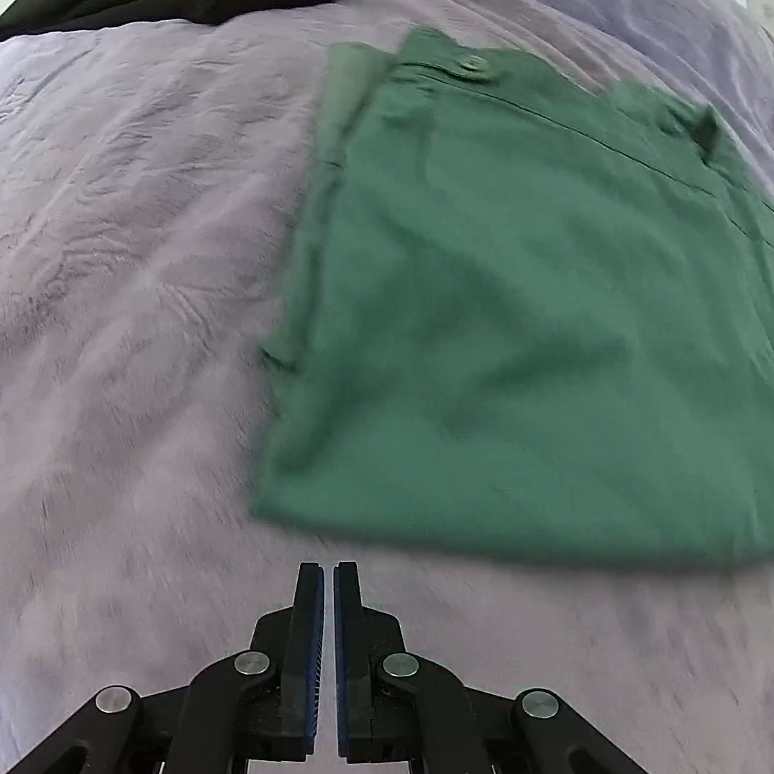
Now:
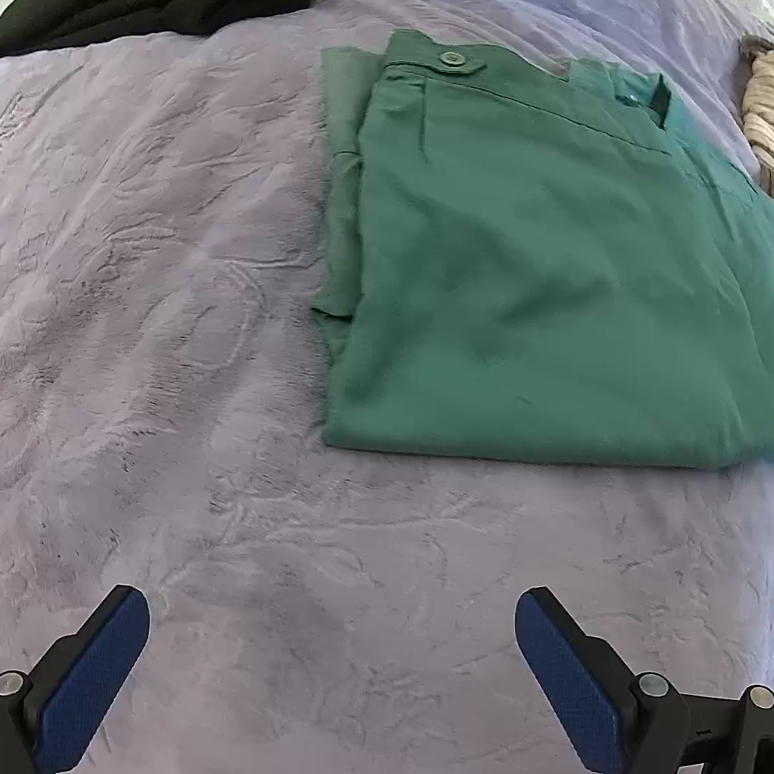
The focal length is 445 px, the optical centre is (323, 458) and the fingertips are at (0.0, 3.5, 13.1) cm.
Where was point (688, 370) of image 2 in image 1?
[702, 460]
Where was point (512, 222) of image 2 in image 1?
[519, 265]
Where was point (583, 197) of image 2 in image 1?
[613, 240]
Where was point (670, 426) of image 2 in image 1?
[674, 528]
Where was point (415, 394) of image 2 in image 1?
[360, 468]
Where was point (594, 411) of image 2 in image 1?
[584, 507]
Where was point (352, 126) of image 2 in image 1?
[341, 132]
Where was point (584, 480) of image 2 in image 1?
[558, 584]
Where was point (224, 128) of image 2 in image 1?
[205, 128]
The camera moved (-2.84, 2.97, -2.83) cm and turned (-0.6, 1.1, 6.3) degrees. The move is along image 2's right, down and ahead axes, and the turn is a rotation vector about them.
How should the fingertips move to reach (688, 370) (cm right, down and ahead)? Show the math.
In image 1: (702, 460)
Lens distortion: too large to triangulate
Depth ≈ 18.8 cm
Right of the camera ≈ 21.0 cm
Down from the camera ≈ -5.1 cm
From the fingertips = (right, down, depth) - fingertips = (21.0, -5.1, 18.8) - (0.0, 3.5, 13.1) = (21.0, -8.6, 5.7) cm
Between the fingers? no
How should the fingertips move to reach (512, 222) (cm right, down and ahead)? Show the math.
In image 1: (519, 265)
Lens distortion: too large to triangulate
Depth ≈ 19.9 cm
Right of the camera ≈ 10.1 cm
Down from the camera ≈ -12.7 cm
From the fingertips = (right, down, depth) - fingertips = (10.1, -12.7, 19.9) - (0.0, 3.5, 13.1) = (10.1, -16.2, 6.8) cm
Between the fingers? no
